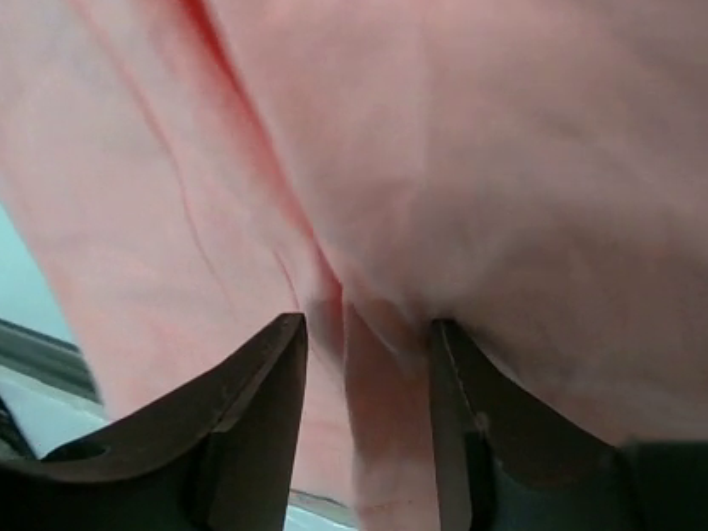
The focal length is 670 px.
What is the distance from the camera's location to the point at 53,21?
0.16m

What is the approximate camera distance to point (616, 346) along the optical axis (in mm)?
122

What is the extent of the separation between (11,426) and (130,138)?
0.25 metres

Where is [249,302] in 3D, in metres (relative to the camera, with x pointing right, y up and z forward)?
(-0.027, -0.009, 0.175)

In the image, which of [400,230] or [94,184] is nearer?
[400,230]

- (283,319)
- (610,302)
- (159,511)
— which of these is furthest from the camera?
(283,319)

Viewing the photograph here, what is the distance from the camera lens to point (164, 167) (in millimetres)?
168

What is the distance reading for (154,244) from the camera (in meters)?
0.18

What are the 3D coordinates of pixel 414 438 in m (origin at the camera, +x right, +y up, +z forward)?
(0.015, -0.043, 0.164)

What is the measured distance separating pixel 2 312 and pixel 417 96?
0.24 metres

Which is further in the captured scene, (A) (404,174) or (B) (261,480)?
(A) (404,174)

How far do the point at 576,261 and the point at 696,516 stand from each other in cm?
8.9

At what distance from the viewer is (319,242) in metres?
0.14

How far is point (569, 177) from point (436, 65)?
0.03 metres

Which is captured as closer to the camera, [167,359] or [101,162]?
[101,162]

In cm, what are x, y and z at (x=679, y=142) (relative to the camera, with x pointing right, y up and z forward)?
(5.0, 1.9, 10.0)

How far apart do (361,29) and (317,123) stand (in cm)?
2.0

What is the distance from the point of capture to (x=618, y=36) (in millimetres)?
97

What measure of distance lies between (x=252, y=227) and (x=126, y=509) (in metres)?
0.11

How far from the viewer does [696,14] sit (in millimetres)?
90

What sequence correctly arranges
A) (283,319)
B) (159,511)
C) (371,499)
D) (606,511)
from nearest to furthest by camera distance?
(606,511) → (159,511) → (283,319) → (371,499)

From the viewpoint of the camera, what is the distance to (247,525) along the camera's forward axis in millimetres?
89

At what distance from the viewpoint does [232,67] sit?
0.474 ft
